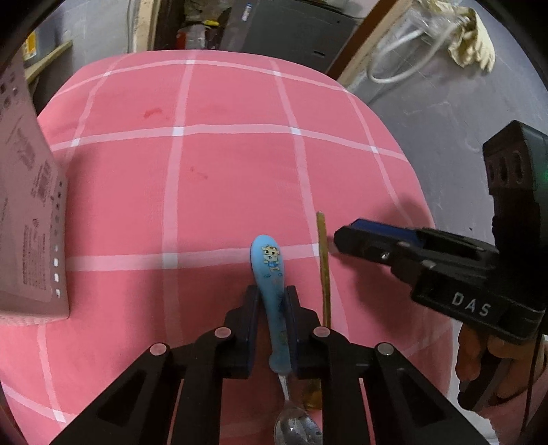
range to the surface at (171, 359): 63 mm
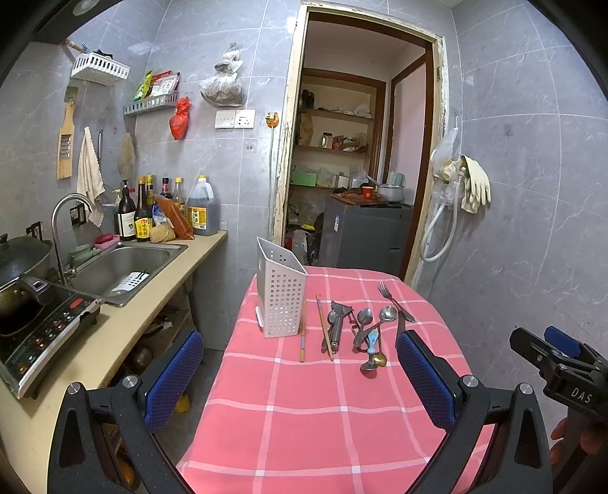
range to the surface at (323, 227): 1834 mm
